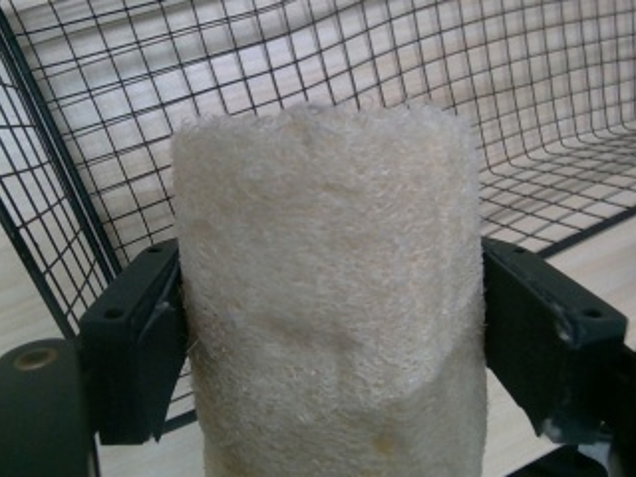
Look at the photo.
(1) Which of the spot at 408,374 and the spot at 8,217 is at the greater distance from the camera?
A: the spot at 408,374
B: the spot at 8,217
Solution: B
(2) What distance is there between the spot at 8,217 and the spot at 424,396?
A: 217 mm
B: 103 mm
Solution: B
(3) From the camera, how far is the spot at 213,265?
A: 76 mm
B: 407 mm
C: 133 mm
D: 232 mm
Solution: A
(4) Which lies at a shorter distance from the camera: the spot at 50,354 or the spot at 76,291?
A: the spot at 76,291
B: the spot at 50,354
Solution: B
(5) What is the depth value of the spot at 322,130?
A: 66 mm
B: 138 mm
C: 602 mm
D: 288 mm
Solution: A
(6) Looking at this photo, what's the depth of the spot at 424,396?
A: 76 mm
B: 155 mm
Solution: A
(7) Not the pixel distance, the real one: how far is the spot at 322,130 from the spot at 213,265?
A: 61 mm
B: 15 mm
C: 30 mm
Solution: C
